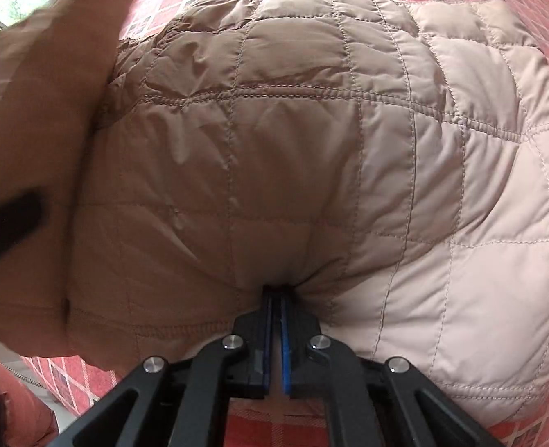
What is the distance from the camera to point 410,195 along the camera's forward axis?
104 mm

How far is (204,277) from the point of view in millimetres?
125

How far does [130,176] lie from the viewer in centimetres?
11.4

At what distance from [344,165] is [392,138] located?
0.089 ft

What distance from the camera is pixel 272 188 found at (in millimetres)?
114

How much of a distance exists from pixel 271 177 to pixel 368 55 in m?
0.089

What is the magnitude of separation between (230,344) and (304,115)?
98mm

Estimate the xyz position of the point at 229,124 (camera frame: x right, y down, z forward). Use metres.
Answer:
(-0.020, -0.045, 0.107)

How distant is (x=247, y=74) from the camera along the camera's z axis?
0.108 meters

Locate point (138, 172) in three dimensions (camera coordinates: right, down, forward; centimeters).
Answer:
(-6.9, -2.6, 11.4)

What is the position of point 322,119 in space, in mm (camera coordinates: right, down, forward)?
(22, -47, 106)

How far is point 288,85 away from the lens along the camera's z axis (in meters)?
0.108

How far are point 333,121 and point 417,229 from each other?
64 mm

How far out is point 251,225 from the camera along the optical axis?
117 mm

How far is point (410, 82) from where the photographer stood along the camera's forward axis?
104mm

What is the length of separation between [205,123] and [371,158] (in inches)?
3.06

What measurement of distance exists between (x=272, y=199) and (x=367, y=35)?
11.7cm

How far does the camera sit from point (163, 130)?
11.1 centimetres
